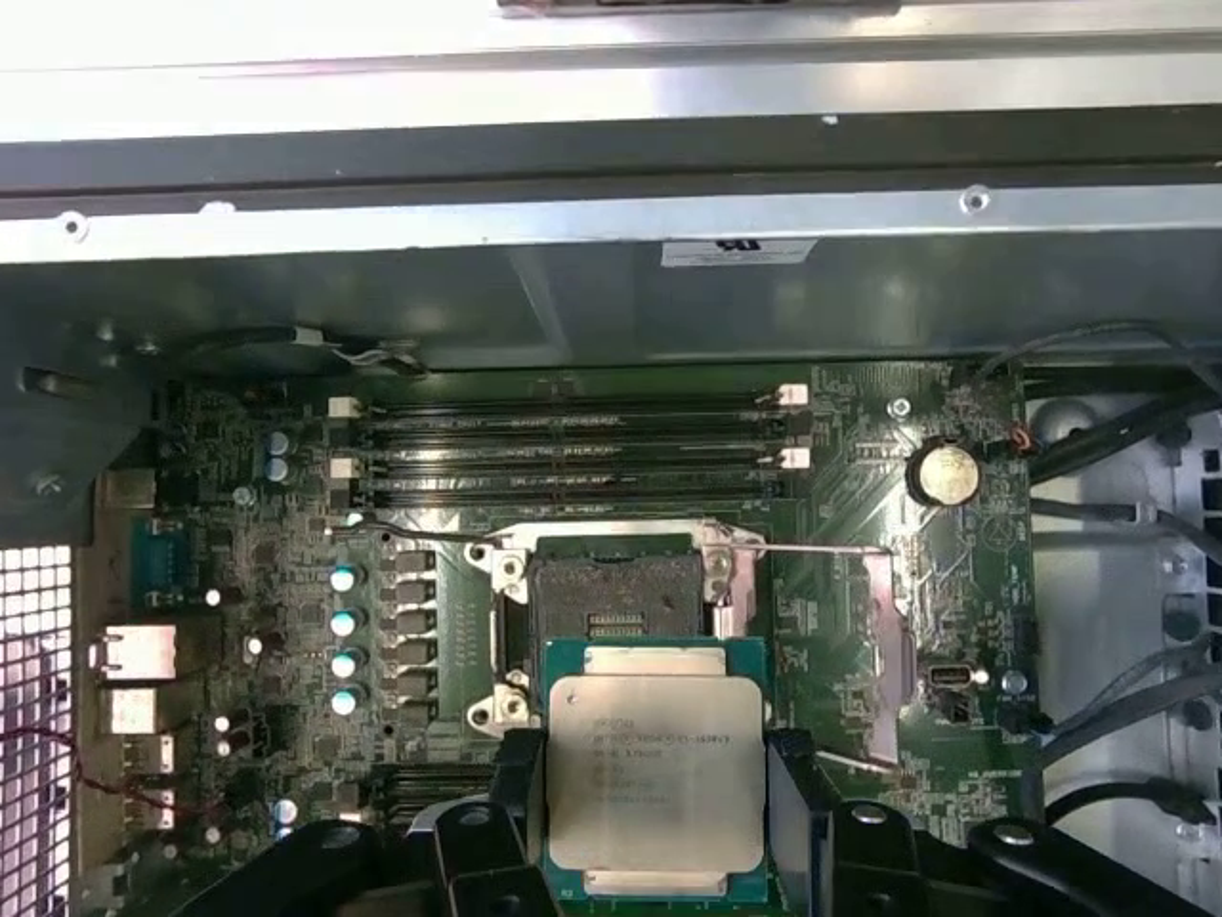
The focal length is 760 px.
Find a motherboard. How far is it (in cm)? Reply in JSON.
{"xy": [367, 554], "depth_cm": 26.2}
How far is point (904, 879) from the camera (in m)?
0.09
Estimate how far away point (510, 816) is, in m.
0.11
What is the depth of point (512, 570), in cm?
25.7
